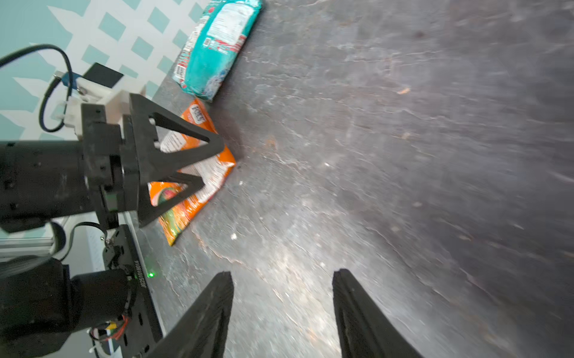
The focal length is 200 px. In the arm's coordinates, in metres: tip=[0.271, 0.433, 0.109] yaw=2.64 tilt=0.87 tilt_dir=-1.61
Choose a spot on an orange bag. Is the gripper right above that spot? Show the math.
Orange bag: at (214, 168)
Spot straight below the gripper: (334, 265)
Gap right in the image ≈ -0.143 m
Gap up in the image ≈ 0.100 m
Image right, in the arm's axes = (cos(yaw), sin(yaw)) = (cos(2.64), sin(2.64)) = (-0.877, 0.481)
Image up, in the arm's axes = (-sin(yaw), cos(yaw)) = (-0.481, -0.877)
Move = gap right × image right + gap up × image up = -0.143 × (-0.877, 0.481) + 0.100 × (-0.481, -0.877) = (0.077, -0.156) m
New position = tip + move = (0.271, 0.433) + (0.077, -0.156) = (0.348, 0.277) m
Distance to move = √(0.077² + (-0.156)²) = 0.174 m
Lined up (within 0.02 m)? 0.174 ≥ 0.02, so no
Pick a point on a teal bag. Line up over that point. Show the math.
Teal bag: at (214, 44)
Spot straight below the gripper: (334, 265)
Gap right in the image ≈ -0.149 m
Gap up in the image ≈ 0.273 m
Image right, in the arm's axes = (cos(yaw), sin(yaw)) = (cos(2.64), sin(2.64)) = (-0.877, 0.481)
Image up, in the arm's axes = (-sin(yaw), cos(yaw)) = (-0.481, -0.877)
Move = gap right × image right + gap up × image up = -0.149 × (-0.877, 0.481) + 0.273 × (-0.481, -0.877) = (-0.001, -0.311) m
New position = tip + move = (0.271, 0.433) + (-0.001, -0.311) = (0.270, 0.122) m
Distance to move = √((-0.001)² + (-0.311)²) = 0.311 m
Lined up before the move (within 0.02 m)? 0.311 ≥ 0.02, so no
